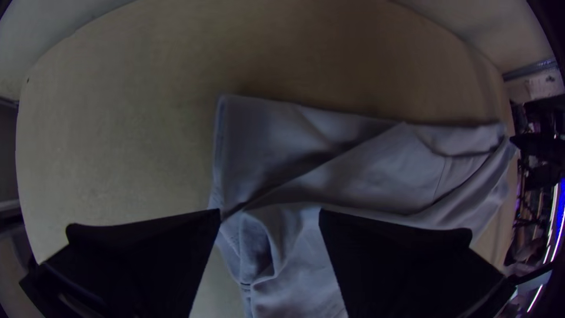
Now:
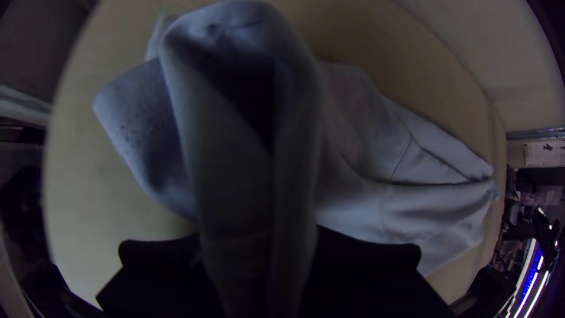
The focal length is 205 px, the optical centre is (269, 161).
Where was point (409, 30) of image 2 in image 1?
[300, 7]
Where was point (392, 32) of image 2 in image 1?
[260, 29]
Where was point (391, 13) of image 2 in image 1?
[262, 0]
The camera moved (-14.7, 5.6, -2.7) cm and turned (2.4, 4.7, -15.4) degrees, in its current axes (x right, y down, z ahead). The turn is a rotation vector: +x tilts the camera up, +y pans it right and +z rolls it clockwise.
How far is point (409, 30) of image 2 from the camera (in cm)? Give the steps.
Match in image 1: (300, 7)
Lens distortion: too large to triangulate
Depth by eye ~ 19.6 cm
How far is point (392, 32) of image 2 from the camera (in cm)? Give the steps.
Match in image 1: (260, 29)
Lens distortion: too large to triangulate
Depth by eye ~ 18.4 cm
